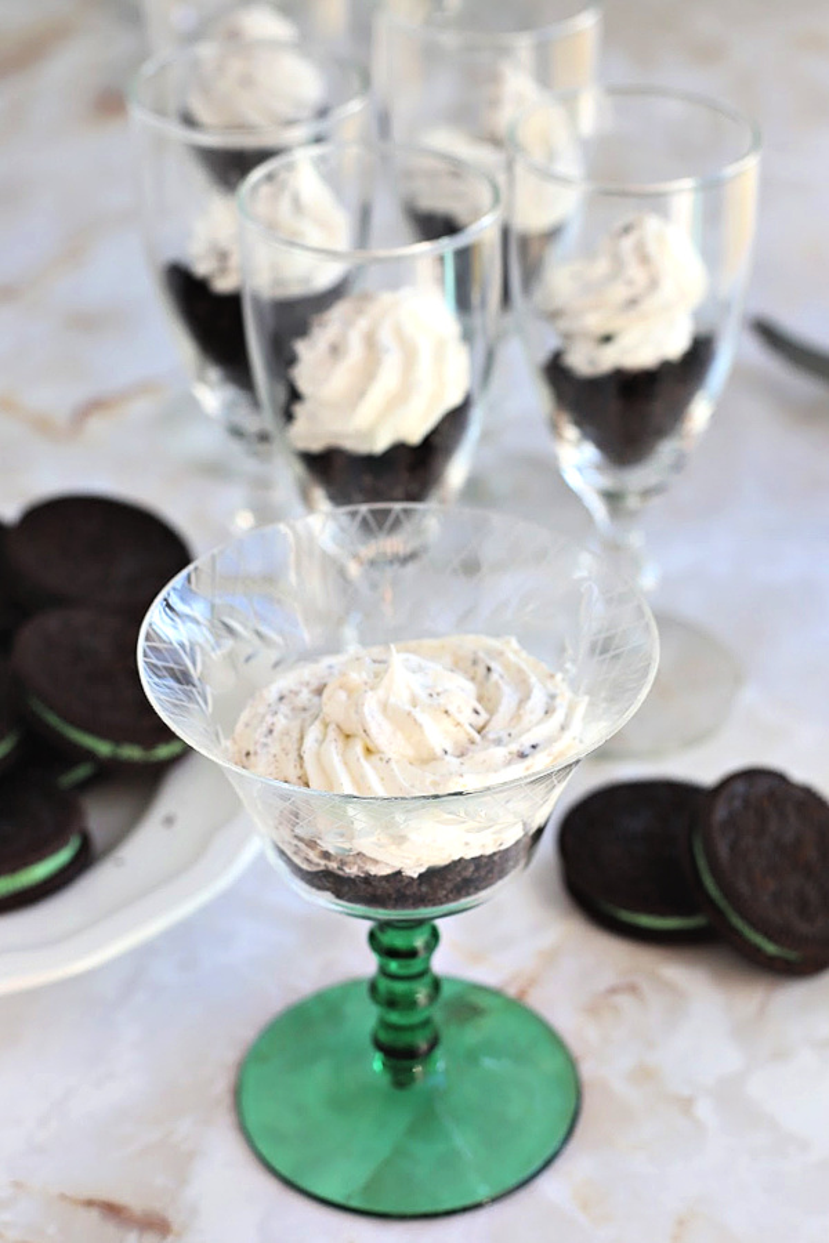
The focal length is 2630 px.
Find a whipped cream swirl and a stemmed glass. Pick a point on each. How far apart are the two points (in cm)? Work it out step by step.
Whipped cream swirl: at (409, 743), depth ≈ 48.8 cm
Stemmed glass: at (405, 1030), depth ≈ 53.4 cm
Gap in the image plane ≈ 6.1 cm
Depth gap = 53.4 − 48.8 = 4.6 cm
Distance = √(gap in the image plane² + depth gap²) = √(6.1² + 4.6²) = 7.6 cm
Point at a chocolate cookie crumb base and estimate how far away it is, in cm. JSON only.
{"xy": [420, 885], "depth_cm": 48.7}
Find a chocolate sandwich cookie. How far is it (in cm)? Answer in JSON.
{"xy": [89, 689], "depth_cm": 58.6}
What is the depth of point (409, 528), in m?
0.532
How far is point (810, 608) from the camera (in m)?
0.676
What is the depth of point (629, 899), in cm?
56.4
